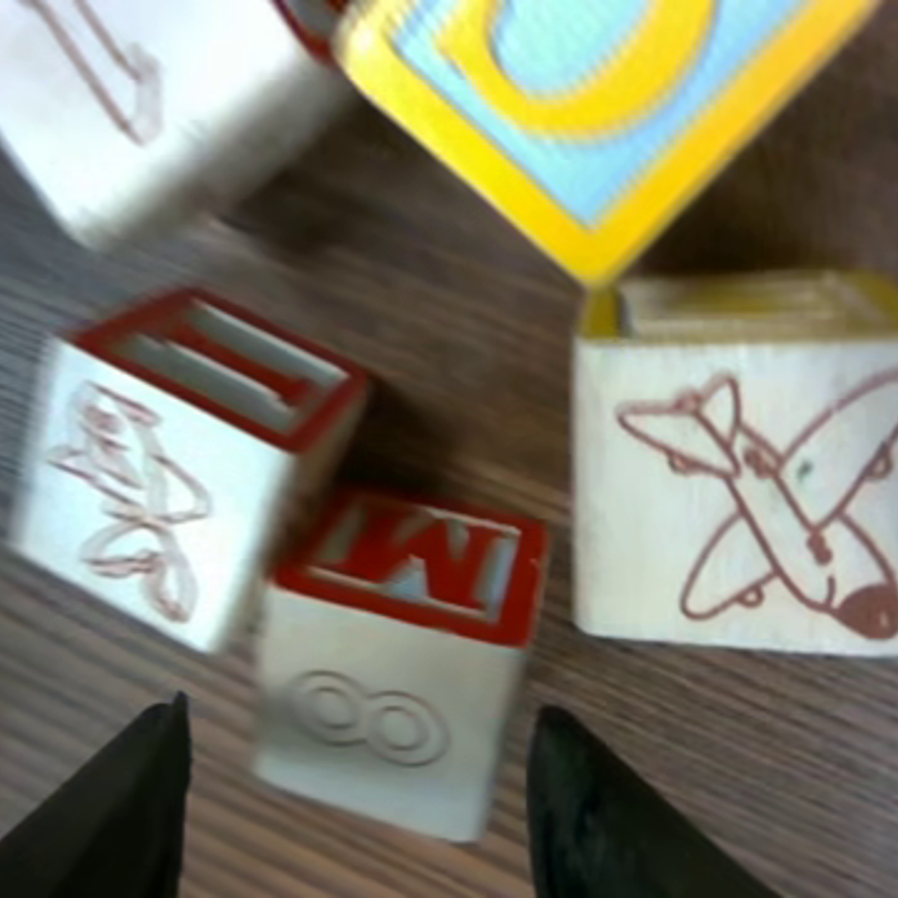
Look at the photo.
**If the red-and-white cube at (402, 594) slid into the white cube at (762, 382), which way would the white cube at (762, 382) get knocked from the camera's view, right or left?**
Right.

**To carry something from the white cube at (762, 382) over to the red-and-white cube at (402, 594), which direction in the camera image does the arm travel, right or left?**
Left.

